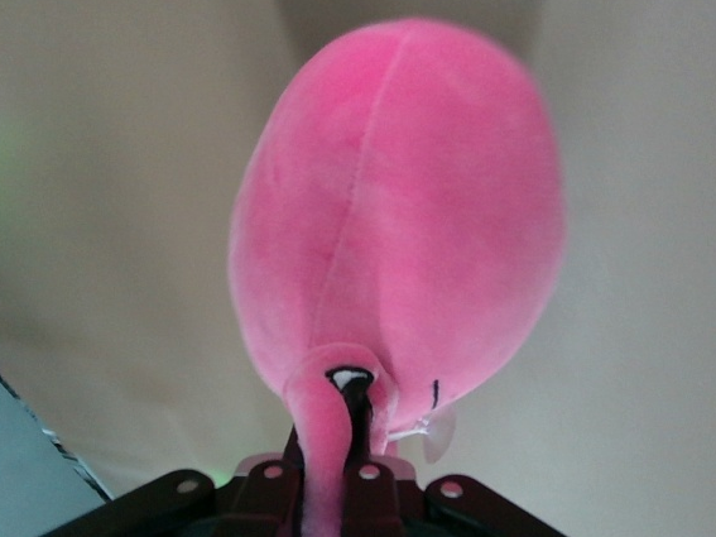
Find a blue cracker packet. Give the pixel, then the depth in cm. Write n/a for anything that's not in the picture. n/a
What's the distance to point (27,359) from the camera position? Close to 75.4 cm.
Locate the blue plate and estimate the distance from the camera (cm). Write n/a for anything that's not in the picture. n/a
